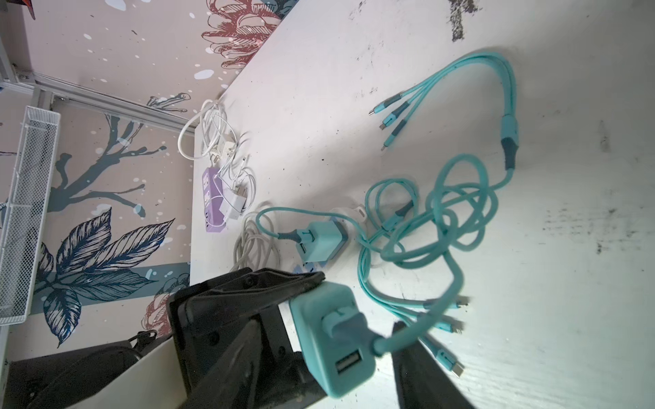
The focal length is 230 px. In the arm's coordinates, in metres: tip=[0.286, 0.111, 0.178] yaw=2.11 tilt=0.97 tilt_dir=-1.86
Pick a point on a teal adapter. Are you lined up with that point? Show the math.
Teal adapter: at (335, 335)
Spot straight below the gripper: (334, 328)
Gap right in the image ≈ 0.001 m
Gap up in the image ≈ -0.002 m
Image right, in the arm's axes = (cos(yaw), sin(yaw)) = (cos(2.11), sin(2.11)) = (-0.513, 0.858)
Image up, in the arm's axes = (-sin(yaw), cos(yaw)) = (-0.858, -0.513)
Move = gap right · image right + gap up · image up = 0.001 · (-0.513, 0.858) + (-0.002) · (-0.858, -0.513) = (0.001, 0.002) m
Goal = tip + move = (0.286, 0.111) + (0.001, 0.002) = (0.287, 0.113) m
Distance to move = √(0.001² + 0.002²) = 0.002 m
Lined up (within 0.02 m)? 0.002 < 0.02, so yes
